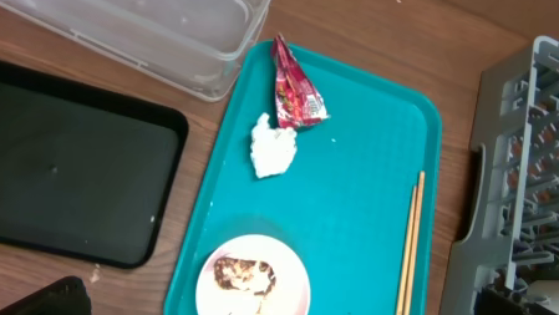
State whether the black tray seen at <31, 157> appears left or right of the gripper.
Looks like left.

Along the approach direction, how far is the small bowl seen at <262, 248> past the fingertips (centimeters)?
The small bowl seen at <262, 248> is 30.3cm ahead.

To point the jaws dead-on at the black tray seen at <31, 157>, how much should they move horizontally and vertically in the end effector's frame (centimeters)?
You'd move 28.0cm left and 12.5cm down.

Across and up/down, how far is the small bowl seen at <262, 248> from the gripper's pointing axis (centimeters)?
It's 2.5cm left and 22.9cm down.

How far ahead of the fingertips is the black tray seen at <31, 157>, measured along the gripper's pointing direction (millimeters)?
329mm in the pointing direction.

